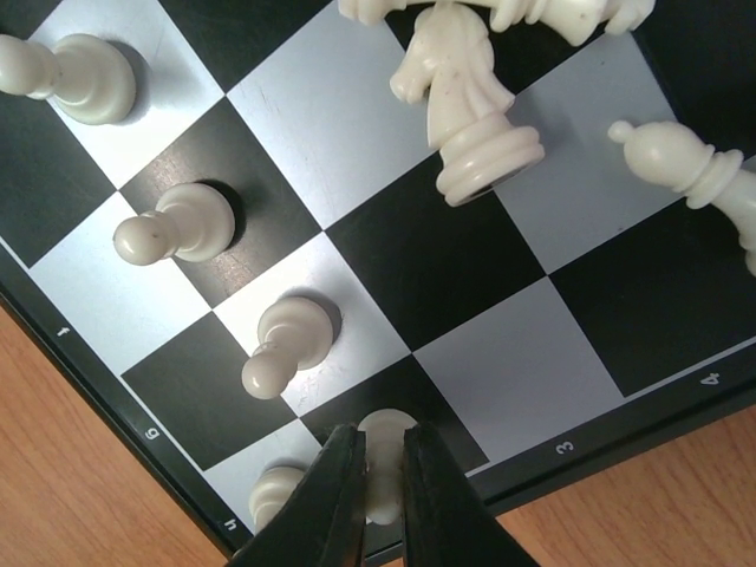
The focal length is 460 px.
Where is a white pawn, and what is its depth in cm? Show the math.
Location: (85, 73)
Endpoints: (67, 37), (67, 113)
Apparent span = 113 - 37 = 76 px
Actual span ~ 1.4 cm
Distance = focal length * actual span / apparent span = 460 * 1.4 / 76 = 8.5 cm
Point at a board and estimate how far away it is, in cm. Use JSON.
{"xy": [562, 319], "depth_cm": 9.1}
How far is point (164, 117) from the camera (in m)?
0.09
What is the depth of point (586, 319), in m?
0.09
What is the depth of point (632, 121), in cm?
7.9
